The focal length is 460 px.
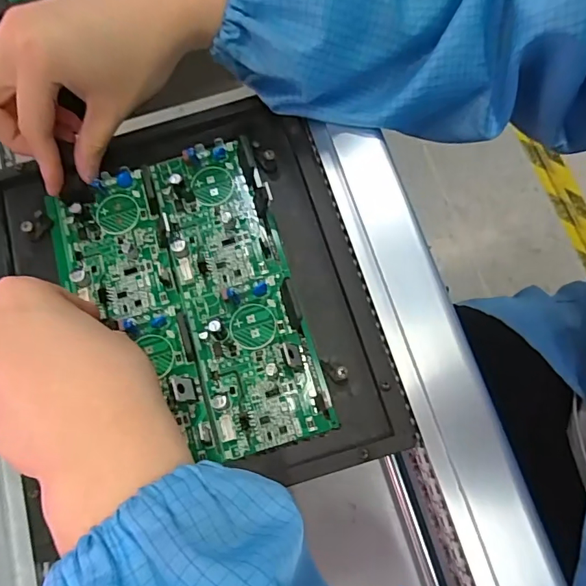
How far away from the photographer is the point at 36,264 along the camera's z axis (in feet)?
1.107

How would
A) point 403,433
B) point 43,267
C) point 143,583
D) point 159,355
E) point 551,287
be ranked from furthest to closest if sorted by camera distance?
point 551,287, point 43,267, point 159,355, point 403,433, point 143,583

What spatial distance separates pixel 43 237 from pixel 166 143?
0.362 feet

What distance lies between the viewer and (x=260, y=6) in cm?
29.2

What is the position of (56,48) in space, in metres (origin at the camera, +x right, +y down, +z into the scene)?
(-0.126, -0.128, 0.270)

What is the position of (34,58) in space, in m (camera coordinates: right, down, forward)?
(-0.138, -0.122, 0.270)

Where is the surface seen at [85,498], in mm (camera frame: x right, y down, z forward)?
(-70, 70, 149)

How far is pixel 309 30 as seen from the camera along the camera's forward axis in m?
0.292

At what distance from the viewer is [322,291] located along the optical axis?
30.8cm

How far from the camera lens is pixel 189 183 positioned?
34.7cm

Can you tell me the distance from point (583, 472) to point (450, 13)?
0.372 meters

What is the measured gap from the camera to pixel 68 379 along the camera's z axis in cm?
18.1

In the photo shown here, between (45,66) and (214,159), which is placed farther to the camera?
(214,159)

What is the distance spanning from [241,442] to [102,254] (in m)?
0.164

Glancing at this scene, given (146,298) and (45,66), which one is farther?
(146,298)

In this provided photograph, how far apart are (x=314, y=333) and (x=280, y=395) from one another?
0.149ft

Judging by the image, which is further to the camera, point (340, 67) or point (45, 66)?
point (340, 67)

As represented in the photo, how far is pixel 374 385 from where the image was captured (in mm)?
283

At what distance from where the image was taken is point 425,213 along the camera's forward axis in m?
1.152

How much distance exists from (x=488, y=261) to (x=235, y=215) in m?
0.933

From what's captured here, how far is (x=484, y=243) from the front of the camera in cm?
113.4

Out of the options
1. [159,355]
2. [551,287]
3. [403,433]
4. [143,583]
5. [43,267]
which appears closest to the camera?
[143,583]

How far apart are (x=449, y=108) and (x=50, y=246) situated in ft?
0.983
